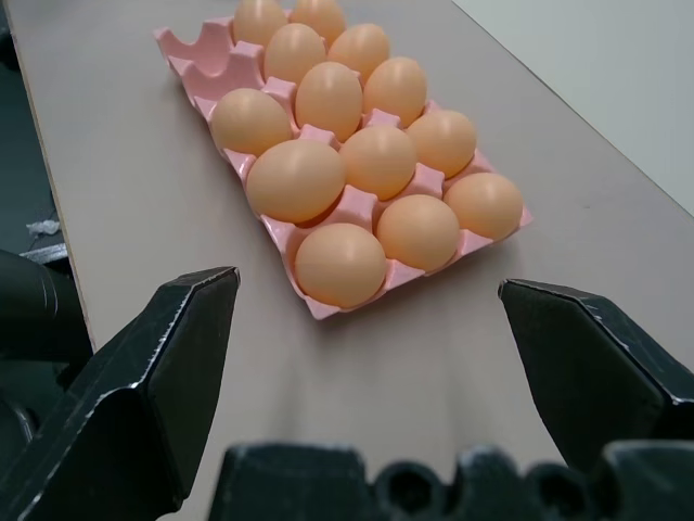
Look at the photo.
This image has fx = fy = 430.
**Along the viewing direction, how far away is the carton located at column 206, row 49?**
0.291 m from the camera.

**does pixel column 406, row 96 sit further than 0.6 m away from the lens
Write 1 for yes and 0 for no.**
0

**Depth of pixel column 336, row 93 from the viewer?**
I'd say 0.239 m.

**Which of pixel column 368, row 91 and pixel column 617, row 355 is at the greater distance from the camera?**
Farther: pixel column 368, row 91

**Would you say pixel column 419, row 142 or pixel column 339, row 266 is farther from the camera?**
Pixel column 419, row 142.

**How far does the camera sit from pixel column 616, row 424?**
Around 0.065 m.

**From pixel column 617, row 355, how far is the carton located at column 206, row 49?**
About 0.307 m apart.

